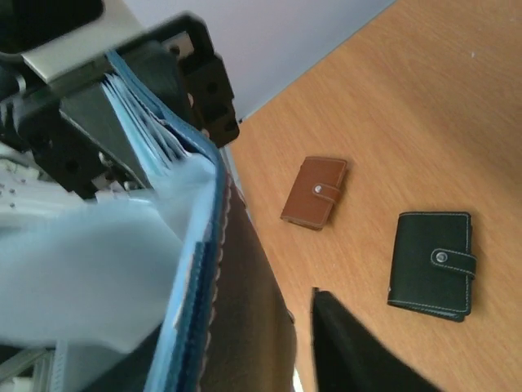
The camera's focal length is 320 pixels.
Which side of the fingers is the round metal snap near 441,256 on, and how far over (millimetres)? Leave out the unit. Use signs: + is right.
183
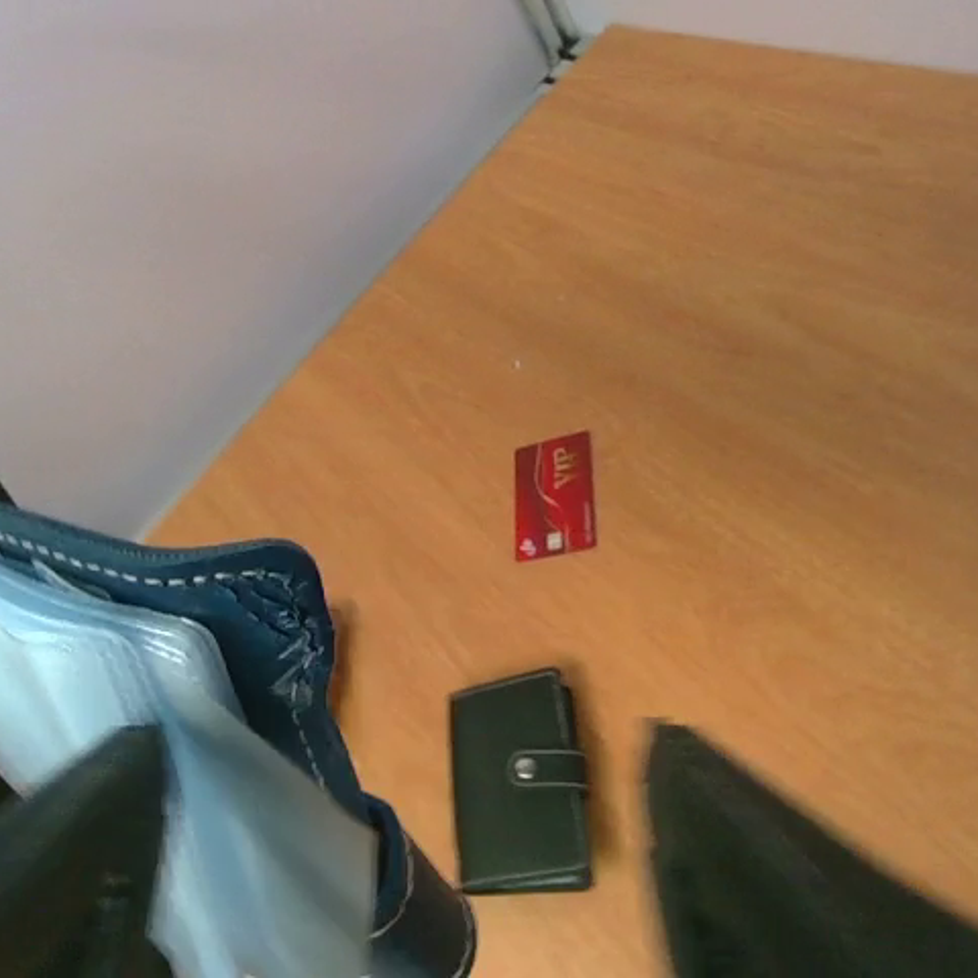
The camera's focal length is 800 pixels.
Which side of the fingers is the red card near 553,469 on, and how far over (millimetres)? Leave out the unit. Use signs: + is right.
95
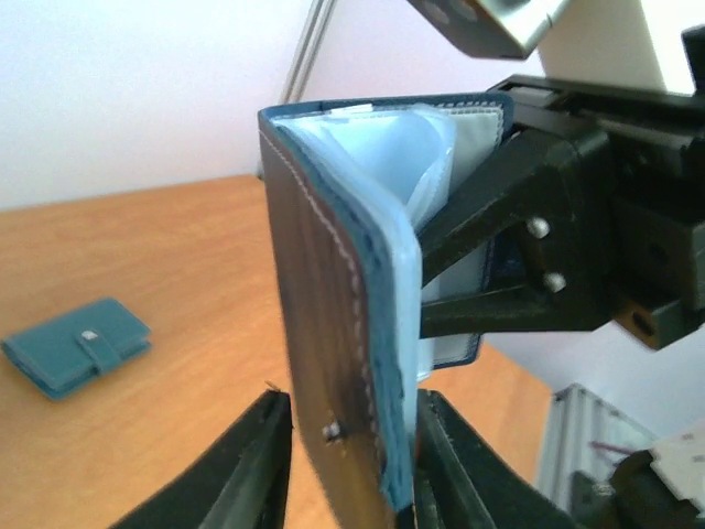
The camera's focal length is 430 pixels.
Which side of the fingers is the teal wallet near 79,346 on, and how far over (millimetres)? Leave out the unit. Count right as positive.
-255
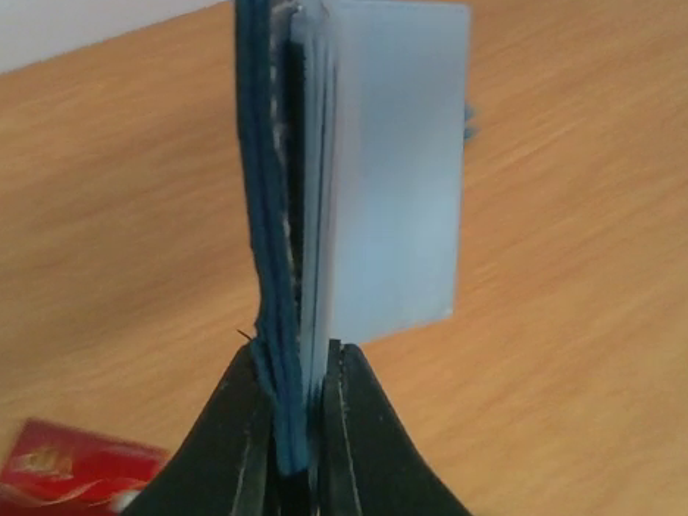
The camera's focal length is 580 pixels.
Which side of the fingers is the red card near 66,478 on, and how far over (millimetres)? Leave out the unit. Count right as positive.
-123
